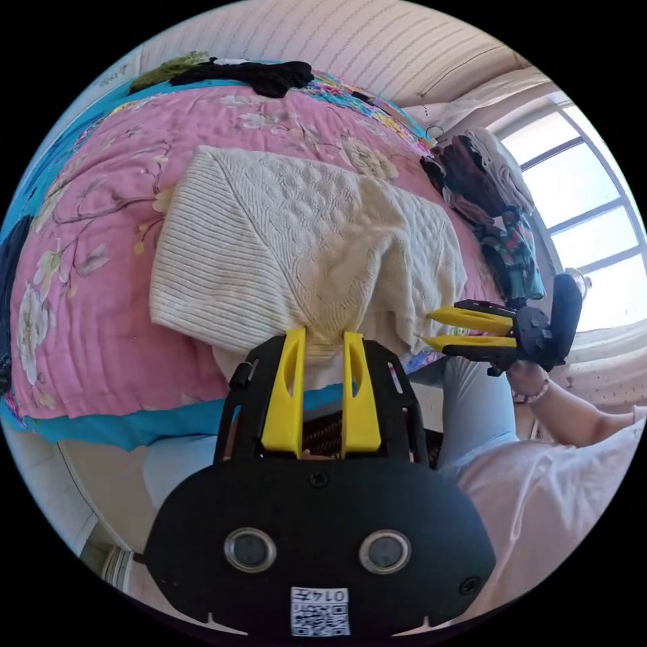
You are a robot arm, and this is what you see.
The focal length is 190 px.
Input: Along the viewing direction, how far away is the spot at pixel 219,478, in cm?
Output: Close to 4.2 cm.
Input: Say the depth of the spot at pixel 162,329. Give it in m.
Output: Estimated at 0.126 m.
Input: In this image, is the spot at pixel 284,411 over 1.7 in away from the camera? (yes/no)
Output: Yes
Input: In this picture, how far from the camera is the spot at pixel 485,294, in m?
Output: 0.435 m, roughly.
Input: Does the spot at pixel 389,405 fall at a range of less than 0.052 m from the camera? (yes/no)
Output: No
